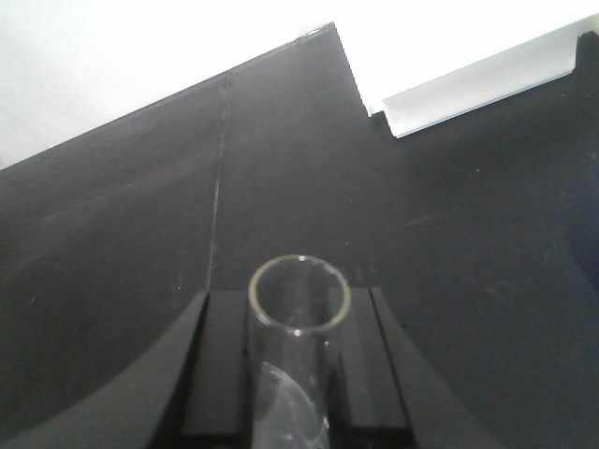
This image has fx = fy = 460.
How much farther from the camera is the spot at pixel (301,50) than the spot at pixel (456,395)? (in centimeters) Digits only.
34.5
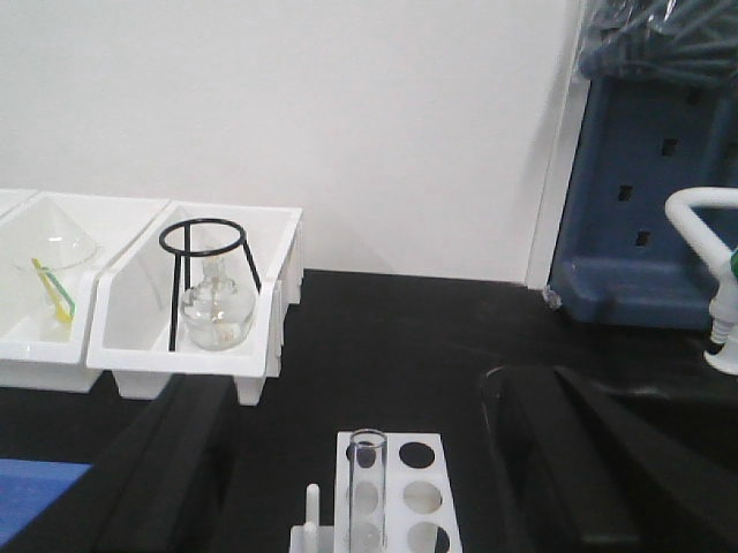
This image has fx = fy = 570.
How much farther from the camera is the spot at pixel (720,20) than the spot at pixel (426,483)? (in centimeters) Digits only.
17.6
